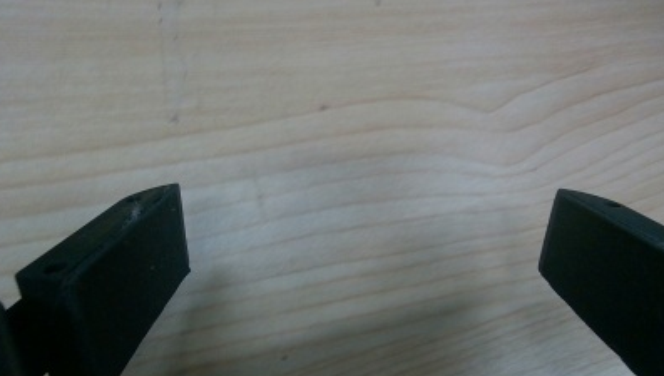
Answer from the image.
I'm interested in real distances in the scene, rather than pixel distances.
The direct distance between pixel (607, 121) and pixel (148, 102) works out to 7.2 inches.
Looking through the camera, pixel (266, 226) is about 4.6 inches away.
Pixel (577, 72) appears at a camera distance of 6.3 inches.
As the crow flies, pixel (577, 72) to pixel (266, 226) is 6.0 inches.
The depth at pixel (283, 370) is 3.8 inches.
Relative to the camera, pixel (189, 341) sits at a depth of 3.9 inches.
Pixel (148, 102) lies at roughly 5.3 inches from the camera.
Pixel (607, 121) is at a depth of 5.9 inches.
